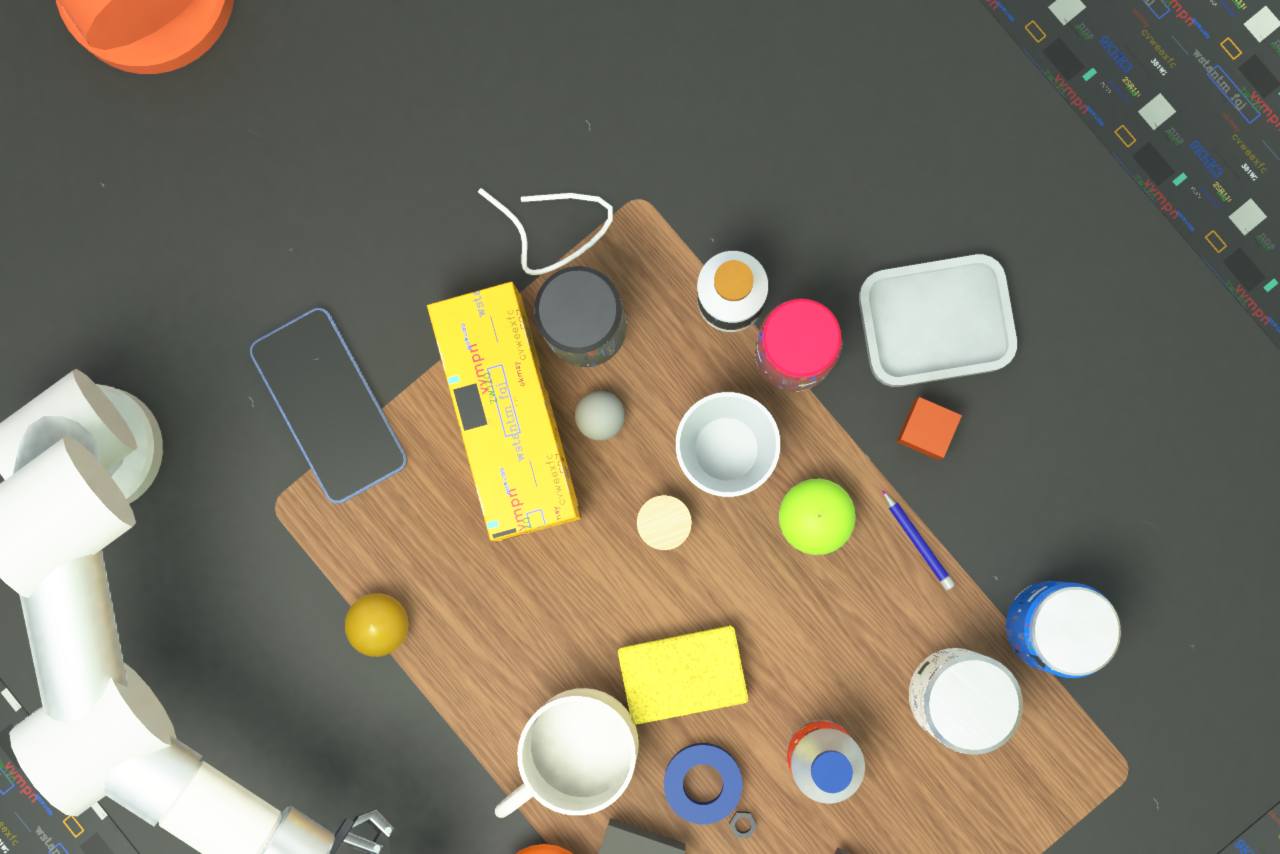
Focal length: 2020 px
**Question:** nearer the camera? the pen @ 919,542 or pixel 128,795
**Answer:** Pixel 128,795

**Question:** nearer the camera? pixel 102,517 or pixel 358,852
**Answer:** Pixel 102,517

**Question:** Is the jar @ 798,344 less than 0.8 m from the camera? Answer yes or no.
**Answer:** No

